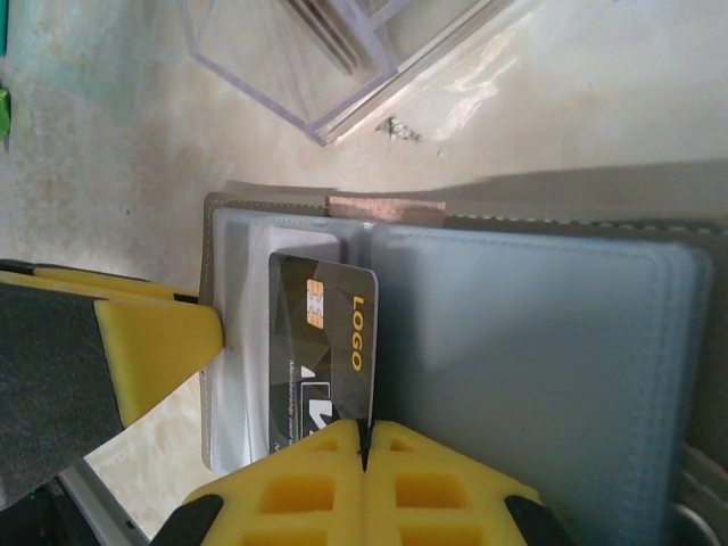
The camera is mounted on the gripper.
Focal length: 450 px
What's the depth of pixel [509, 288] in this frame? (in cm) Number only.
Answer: 7.8
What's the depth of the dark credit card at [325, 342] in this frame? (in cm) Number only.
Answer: 10.4
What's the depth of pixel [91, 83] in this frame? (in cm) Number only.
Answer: 25.9
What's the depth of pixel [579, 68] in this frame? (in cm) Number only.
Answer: 7.9
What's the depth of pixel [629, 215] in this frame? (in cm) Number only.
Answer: 7.5
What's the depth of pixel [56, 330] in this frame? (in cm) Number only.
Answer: 11.0
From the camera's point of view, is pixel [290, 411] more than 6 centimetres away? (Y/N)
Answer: Y
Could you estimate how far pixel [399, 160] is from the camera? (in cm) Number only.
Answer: 10.8
